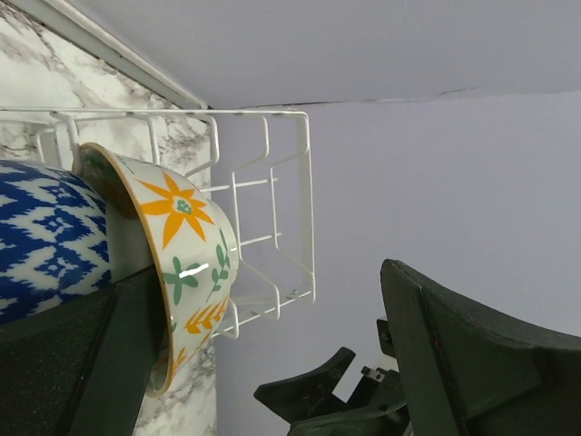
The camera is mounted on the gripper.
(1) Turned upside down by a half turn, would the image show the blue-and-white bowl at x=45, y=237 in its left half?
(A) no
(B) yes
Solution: (A) no
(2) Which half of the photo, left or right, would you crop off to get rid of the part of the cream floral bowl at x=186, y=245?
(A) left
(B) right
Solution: (A) left
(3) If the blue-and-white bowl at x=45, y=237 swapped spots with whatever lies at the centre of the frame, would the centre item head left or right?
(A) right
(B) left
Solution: (B) left
